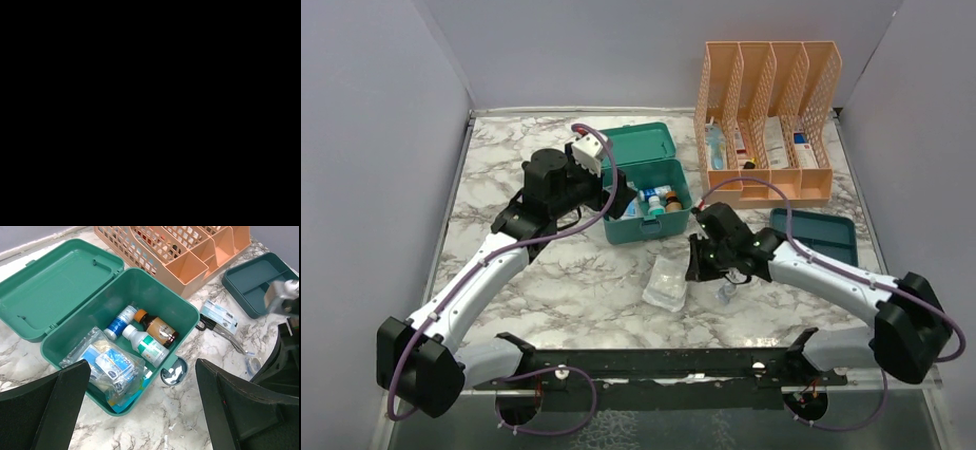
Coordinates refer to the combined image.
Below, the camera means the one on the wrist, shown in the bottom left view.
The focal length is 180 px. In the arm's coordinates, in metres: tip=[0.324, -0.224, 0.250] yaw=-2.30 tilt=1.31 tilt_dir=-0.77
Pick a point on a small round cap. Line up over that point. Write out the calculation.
Small round cap: at (173, 371)
Going straight down, the gripper lands at: (131, 397)
Error right in the image ≈ 0.060 m
Error up in the image ≈ 0.028 m
Image right, in the arm's axes = (cos(yaw), sin(yaw)) = (cos(-2.30), sin(-2.30)) = (-0.666, -0.746)
Image up, in the arm's axes = (-sin(yaw), cos(yaw)) = (0.746, -0.666)
Move = error right · image right + error up · image up = 0.060 · (-0.666, -0.746) + 0.028 · (0.746, -0.666) = (-0.019, -0.063) m
Target = tip + move = (0.324, -0.224) + (-0.019, -0.063) = (0.305, -0.287) m
Length of the move = √((-0.019)² + (-0.063)²) = 0.066 m
Already lined up (within 0.02 m)? 0.066 ≥ 0.02, so no
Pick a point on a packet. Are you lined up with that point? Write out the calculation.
Packet: at (219, 317)
Going straight down, the gripper lands at: (131, 397)
Error right in the image ≈ 0.212 m
Error up in the image ≈ 0.195 m
Image right, in the arm's axes = (cos(yaw), sin(yaw)) = (cos(-2.30), sin(-2.30)) = (-0.666, -0.746)
Image up, in the arm's axes = (-sin(yaw), cos(yaw)) = (0.746, -0.666)
Move = error right · image right + error up · image up = 0.212 · (-0.666, -0.746) + 0.195 · (0.746, -0.666) = (0.004, -0.288) m
Target = tip + move = (0.324, -0.224) + (0.004, -0.288) = (0.328, -0.512) m
Length of the move = √(0.004² + (-0.288)²) = 0.288 m
Lined up (within 0.02 m)? 0.288 ≥ 0.02, so no
